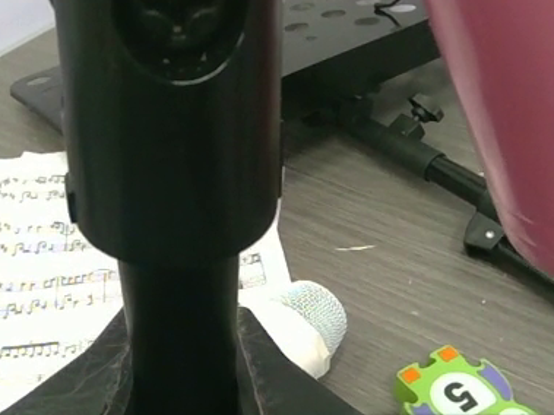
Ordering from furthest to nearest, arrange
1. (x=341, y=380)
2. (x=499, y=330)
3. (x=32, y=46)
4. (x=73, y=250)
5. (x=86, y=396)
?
(x=32, y=46) → (x=73, y=250) → (x=499, y=330) → (x=341, y=380) → (x=86, y=396)

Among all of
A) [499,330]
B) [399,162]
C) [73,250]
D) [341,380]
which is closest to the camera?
[341,380]

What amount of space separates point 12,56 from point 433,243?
17.81 inches

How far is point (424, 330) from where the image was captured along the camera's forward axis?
0.366 metres

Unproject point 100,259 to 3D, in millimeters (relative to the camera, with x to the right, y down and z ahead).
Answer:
(-117, 34, 405)

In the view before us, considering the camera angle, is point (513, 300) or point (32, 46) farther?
point (32, 46)

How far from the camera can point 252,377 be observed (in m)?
0.097

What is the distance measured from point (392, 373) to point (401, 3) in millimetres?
371

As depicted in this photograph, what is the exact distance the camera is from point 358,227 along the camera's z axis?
0.431 meters

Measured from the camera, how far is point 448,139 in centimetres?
50.4

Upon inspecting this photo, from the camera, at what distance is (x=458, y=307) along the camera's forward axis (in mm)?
380

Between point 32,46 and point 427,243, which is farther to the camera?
point 32,46

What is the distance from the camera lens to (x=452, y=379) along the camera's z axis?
32.1cm

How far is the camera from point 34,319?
1.196 feet

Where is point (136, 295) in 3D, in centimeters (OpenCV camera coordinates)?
(-2.0, 1.3, 8.8)

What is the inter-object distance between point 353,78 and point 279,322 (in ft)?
0.630

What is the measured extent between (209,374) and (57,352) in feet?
0.926

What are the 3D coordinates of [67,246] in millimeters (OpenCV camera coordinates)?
(-141, 26, 413)

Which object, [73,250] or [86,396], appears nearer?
[86,396]

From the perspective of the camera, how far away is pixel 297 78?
15.57 inches

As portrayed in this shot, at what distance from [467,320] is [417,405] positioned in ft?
0.266

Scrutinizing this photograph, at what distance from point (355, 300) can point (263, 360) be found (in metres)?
0.284

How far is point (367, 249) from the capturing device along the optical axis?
0.417 metres
